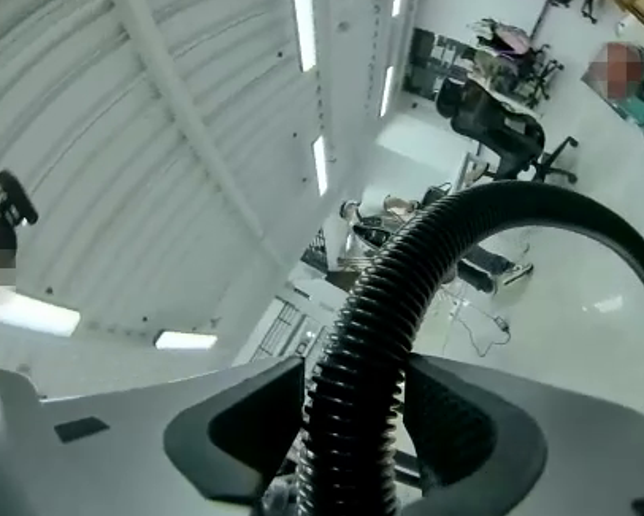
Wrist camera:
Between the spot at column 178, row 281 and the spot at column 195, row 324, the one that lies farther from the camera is the spot at column 195, row 324.
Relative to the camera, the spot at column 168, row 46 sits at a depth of 1.27 m.
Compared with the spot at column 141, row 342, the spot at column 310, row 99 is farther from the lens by 0.68 m.
